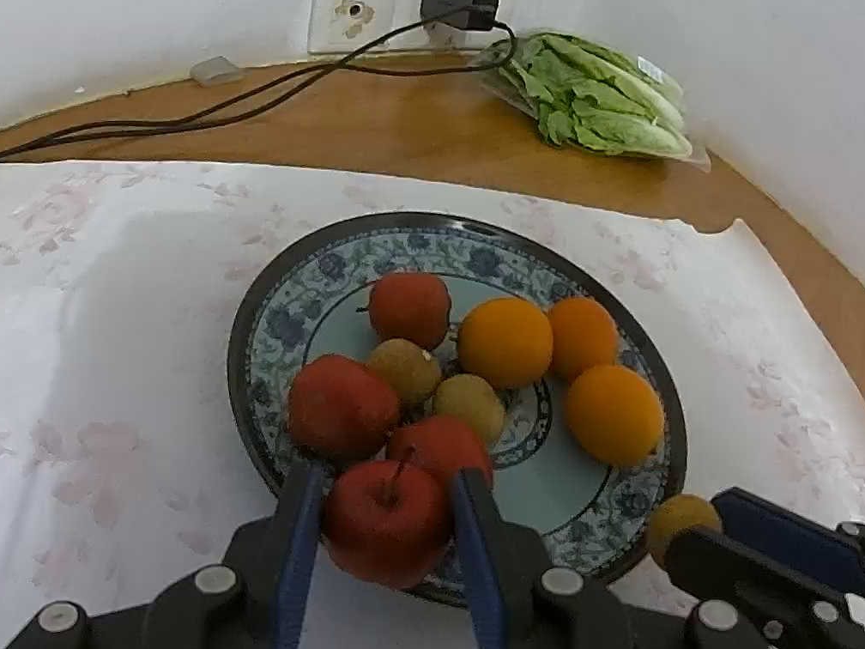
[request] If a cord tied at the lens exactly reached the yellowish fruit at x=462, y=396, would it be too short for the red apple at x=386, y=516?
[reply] no
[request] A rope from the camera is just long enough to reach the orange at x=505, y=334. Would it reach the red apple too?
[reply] yes
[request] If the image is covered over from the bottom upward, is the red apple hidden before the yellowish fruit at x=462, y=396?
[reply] yes
